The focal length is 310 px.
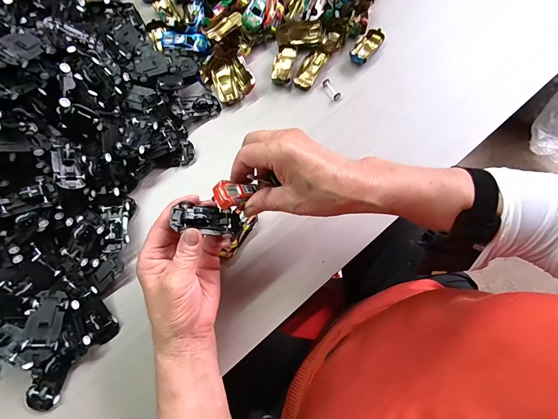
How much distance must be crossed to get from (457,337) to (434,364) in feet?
0.080

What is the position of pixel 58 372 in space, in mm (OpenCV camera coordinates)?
(-225, 167, 322)

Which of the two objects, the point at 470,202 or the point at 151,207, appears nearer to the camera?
the point at 470,202

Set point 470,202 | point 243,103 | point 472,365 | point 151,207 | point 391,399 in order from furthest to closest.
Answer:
point 243,103 > point 151,207 > point 470,202 > point 391,399 > point 472,365

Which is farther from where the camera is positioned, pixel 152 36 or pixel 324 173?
pixel 152 36

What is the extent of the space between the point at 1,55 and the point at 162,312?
0.298 meters

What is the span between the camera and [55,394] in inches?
12.49

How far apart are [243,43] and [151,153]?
207 mm

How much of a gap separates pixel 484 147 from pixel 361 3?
3.257 ft

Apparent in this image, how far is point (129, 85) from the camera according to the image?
1.296ft

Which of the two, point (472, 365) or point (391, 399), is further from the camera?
point (391, 399)

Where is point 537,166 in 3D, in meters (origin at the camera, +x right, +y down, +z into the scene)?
(1.007, -0.166, 1.225)

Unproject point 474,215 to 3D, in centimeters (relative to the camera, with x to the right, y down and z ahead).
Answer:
(16.8, 0.5, 27.1)

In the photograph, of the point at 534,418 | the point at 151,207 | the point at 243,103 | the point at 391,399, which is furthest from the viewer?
the point at 243,103

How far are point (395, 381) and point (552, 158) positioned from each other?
132.8 centimetres

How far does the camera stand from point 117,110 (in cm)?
37.4

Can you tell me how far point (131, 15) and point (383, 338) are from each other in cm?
52.9

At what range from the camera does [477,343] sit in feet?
0.658

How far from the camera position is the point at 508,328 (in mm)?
194

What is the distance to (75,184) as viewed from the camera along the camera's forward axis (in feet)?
1.118

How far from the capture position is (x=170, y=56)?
0.401 metres

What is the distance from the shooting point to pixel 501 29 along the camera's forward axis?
758mm

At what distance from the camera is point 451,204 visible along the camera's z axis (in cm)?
26.3
